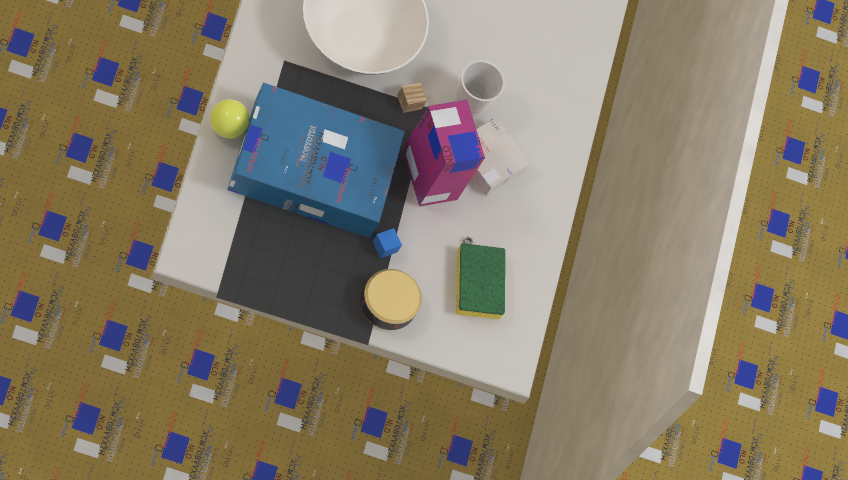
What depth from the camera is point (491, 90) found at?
415.2 centimetres

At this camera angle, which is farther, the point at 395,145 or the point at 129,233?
the point at 129,233

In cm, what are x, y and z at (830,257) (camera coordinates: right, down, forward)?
(75.4, 3.2, 513.5)

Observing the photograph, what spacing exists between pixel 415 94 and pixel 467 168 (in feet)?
0.626

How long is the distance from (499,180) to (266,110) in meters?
0.366

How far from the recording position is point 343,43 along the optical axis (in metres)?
4.158

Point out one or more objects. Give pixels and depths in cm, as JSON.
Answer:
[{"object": "cup", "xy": [480, 85], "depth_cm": 416.8}, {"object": "box", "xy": [443, 152], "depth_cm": 395.6}]

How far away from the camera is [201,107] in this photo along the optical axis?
16.179ft

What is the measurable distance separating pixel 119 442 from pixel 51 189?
471mm

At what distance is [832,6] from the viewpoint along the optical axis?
210.58 inches

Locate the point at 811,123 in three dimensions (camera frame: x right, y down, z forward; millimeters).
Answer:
(733, -220, 5236)

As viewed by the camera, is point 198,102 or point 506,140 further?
point 198,102

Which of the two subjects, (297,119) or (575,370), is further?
(575,370)

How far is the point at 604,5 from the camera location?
4.303 m

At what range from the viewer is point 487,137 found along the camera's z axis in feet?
13.541

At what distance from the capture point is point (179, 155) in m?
4.885

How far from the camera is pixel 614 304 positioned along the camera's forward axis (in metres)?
4.522

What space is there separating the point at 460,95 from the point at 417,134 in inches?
4.73
